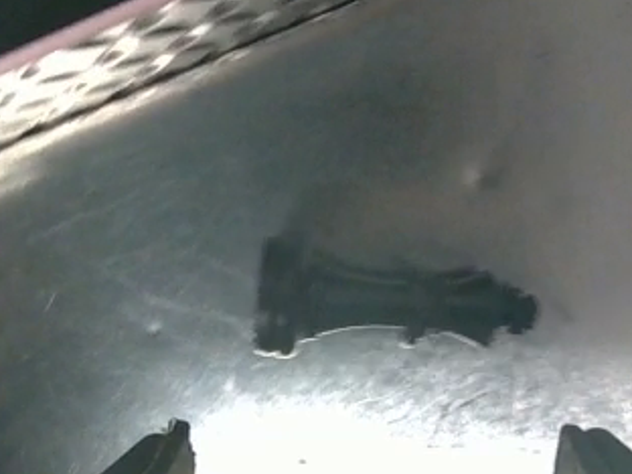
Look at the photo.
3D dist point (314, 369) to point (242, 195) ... 3.4 cm
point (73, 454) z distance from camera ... 14.9 cm
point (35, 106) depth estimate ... 12.8 cm
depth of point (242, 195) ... 14.1 cm
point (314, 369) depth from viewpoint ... 14.3 cm
